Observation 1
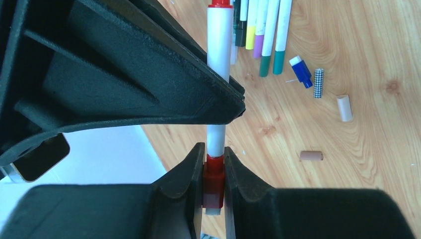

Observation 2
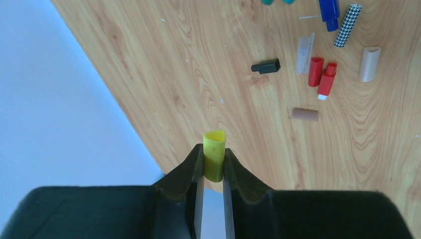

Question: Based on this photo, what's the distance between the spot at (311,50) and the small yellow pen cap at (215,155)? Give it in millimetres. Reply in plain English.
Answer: Roughly 164 millimetres in a straight line.

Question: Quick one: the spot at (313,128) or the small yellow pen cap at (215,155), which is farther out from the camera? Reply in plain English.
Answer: The spot at (313,128), it's more distant.

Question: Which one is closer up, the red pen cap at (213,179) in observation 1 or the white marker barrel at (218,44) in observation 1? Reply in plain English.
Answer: That would be the white marker barrel.

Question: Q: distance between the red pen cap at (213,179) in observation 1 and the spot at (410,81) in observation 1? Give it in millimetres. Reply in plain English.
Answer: About 228 millimetres apart.

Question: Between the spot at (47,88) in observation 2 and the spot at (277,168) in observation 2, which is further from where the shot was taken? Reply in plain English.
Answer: It's the spot at (47,88) in observation 2.

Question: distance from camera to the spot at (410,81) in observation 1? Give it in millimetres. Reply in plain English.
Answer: I'd say 208 millimetres.

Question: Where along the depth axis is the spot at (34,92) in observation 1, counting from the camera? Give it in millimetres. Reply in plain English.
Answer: 89 millimetres, roughly.

